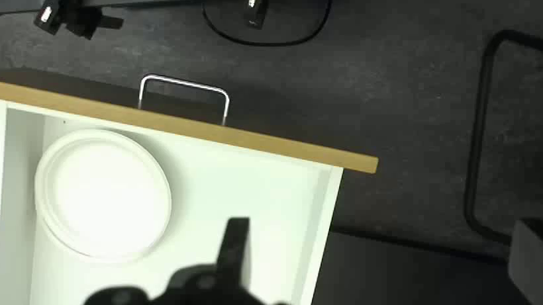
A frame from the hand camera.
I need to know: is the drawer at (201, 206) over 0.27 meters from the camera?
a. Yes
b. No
a. Yes
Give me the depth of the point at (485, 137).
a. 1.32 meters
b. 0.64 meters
a. 1.32 meters
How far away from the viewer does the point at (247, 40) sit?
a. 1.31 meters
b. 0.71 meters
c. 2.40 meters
a. 1.31 meters
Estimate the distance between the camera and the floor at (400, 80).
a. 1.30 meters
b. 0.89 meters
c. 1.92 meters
a. 1.30 meters
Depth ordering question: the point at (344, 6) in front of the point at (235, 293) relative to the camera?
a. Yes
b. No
b. No
